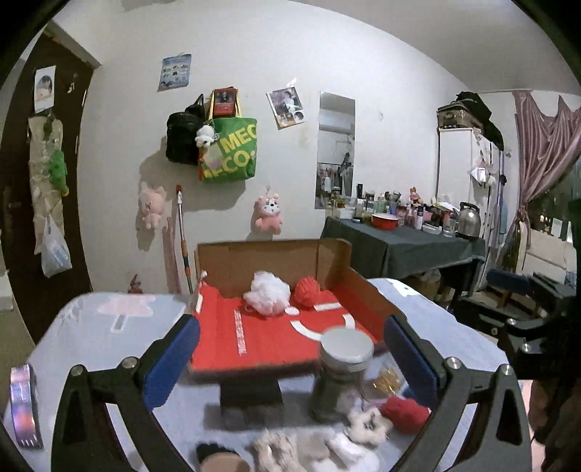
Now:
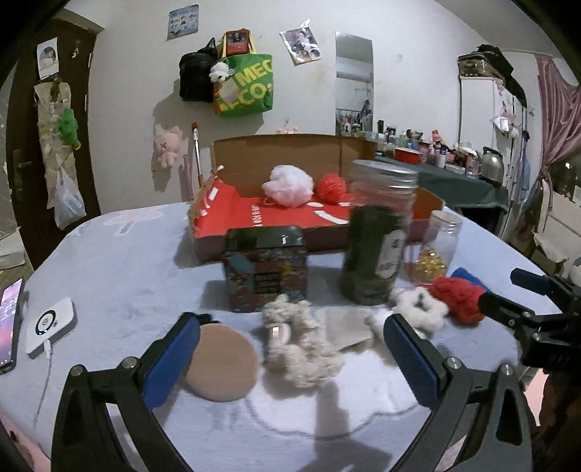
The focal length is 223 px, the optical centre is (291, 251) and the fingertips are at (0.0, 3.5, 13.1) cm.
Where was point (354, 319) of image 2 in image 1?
[317, 441]
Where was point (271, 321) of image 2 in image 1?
[259, 447]
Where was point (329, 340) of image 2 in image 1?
[298, 457]
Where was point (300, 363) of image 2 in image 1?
out of view
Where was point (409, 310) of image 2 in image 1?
[359, 432]
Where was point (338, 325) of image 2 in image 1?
[306, 445]
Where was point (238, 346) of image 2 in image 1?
[240, 467]
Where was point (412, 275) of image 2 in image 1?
[372, 389]
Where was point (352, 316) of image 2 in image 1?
[315, 439]
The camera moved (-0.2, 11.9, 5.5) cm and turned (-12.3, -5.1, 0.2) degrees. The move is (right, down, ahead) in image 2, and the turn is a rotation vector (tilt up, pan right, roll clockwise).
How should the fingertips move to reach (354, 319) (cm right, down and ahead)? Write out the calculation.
Match in image 1: (317, 441)
Lens distortion: too large to triangulate
Estimated depth ≈ 17.0 cm
Right of the camera ≈ 5.2 cm
Down from the camera ≈ 5.5 cm
Offset = (right, down, depth) - fingertips = (5.2, 5.5, 17.0) - (0.0, 3.5, 13.1) = (5.2, 2.0, 3.9) cm
Between the fingers? no
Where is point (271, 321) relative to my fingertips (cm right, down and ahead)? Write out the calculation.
Match in image 1: (259, 447)
Lens distortion: too large to triangulate
Estimated depth ≈ 16.1 cm
Right of the camera ≈ -1.4 cm
Down from the camera ≈ 5.2 cm
Offset = (right, down, depth) - fingertips = (-1.4, 5.2, 16.1) - (0.0, 3.5, 13.1) = (-1.4, 1.7, 3.0) cm
Between the fingers? no
